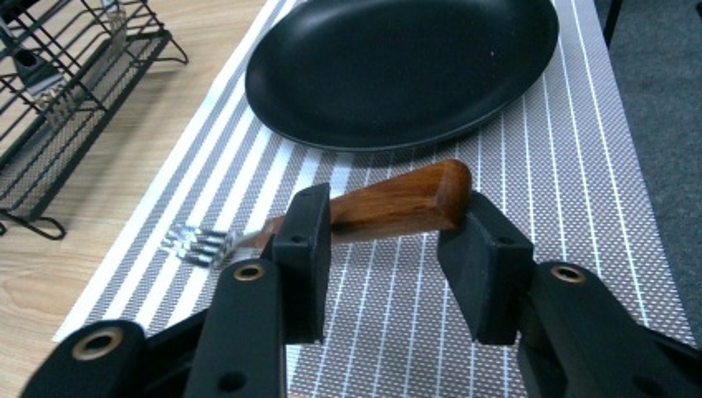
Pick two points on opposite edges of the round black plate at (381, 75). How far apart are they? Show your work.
Real size ≈ 19.5 cm
Edge pixels: (247, 75), (538, 75)
Size in the image = 538 - 247 = 291 px
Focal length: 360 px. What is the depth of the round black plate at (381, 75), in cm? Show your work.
Depth = focal length × real size / size in the image = 360 × 19.5 / 291 = 24.1 cm
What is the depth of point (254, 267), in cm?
7.3
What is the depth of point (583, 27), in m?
0.248
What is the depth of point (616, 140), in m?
0.191
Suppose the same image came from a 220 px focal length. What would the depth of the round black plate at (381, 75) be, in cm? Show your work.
Depth = focal length × real size / size in the image = 220 × 19.5 / 291 = 14.7 cm
